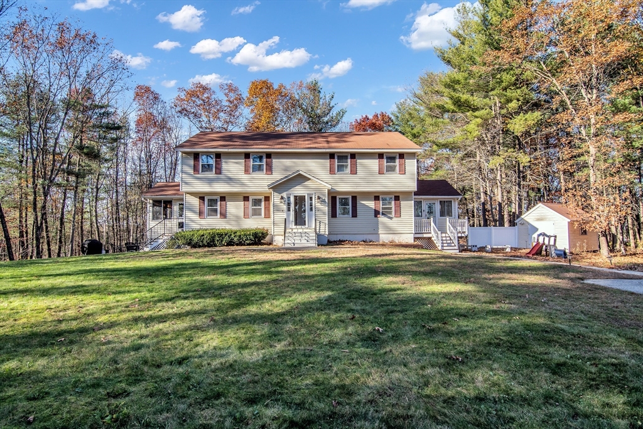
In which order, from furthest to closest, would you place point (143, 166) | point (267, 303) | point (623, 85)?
point (143, 166), point (623, 85), point (267, 303)

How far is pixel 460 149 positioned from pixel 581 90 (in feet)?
31.9

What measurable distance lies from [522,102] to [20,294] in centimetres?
2552

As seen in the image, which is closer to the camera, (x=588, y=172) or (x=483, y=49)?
(x=588, y=172)

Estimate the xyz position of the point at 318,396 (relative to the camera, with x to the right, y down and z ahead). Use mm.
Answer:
(-25, 1595, 2854)

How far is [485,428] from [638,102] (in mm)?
24949

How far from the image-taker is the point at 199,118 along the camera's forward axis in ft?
103

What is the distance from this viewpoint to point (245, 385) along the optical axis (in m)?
3.04

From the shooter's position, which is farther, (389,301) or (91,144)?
(91,144)

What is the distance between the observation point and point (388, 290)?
6.64 metres

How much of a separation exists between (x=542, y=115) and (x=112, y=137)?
29.8 metres

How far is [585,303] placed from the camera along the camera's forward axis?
5969 mm

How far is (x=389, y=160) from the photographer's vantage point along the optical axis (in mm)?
19734

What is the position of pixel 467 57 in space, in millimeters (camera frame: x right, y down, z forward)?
(10268, -11041, 22906)

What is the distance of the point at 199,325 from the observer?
15.3 ft

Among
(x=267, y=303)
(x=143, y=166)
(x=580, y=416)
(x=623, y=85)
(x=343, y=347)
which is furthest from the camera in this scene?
(x=143, y=166)

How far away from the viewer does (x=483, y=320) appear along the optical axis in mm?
4797

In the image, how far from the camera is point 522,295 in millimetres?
6461

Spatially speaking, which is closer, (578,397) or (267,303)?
(578,397)

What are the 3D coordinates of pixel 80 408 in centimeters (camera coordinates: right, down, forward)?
(-195, 157, 264)

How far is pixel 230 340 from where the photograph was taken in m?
4.10

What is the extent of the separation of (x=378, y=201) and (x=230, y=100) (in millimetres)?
19267

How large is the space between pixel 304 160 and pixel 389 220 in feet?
20.8
